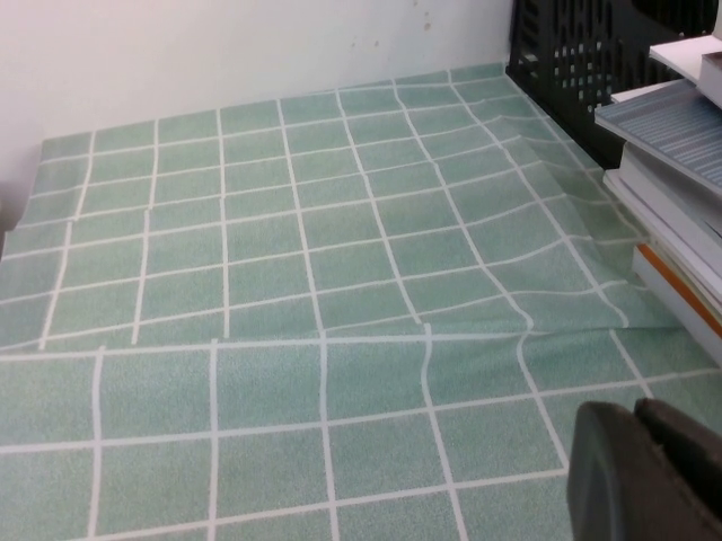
> How distant is the surface at (538, 59) from the surface at (360, 249)? Give it in mm. Digits only.
231
> How distant is the surface at (137, 407) from the surface at (255, 78)? Give it in mm. Digits only.
342
> How distant is the surface at (645, 109) from the surface at (111, 216)? Give it in mm. Digits only.
329
> From this vantage point, how far off is the surface at (137, 407)? Give it in mm. Digits only.
292
> For this image, determine the depth of the surface at (360, 249). Give it in mm. Digits only.
409
> does the surface at (538, 59) exceed 400mm in distance from the camera
(Y/N)
Y
> What margin of depth does the surface at (255, 78) have over the surface at (574, 59)? Give it in mm. Digits only.
83
